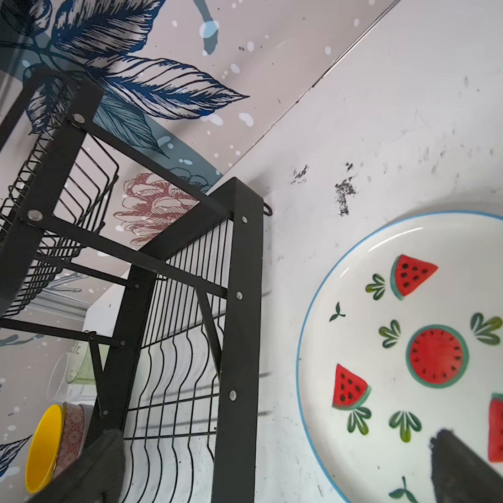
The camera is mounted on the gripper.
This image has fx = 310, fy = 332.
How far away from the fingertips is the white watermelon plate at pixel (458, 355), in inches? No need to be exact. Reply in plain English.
I estimate 6 inches.
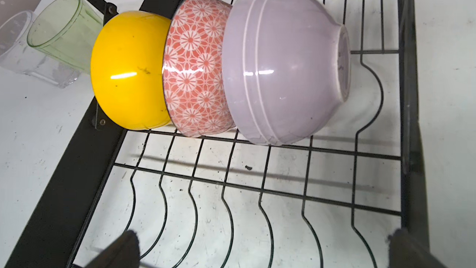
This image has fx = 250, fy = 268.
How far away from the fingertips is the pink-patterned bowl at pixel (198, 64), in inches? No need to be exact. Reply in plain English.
I estimate 4 inches.
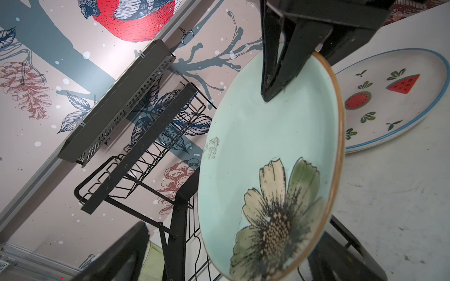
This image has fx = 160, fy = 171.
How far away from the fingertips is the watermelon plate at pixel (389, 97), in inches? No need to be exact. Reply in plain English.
I estimate 12 inches.
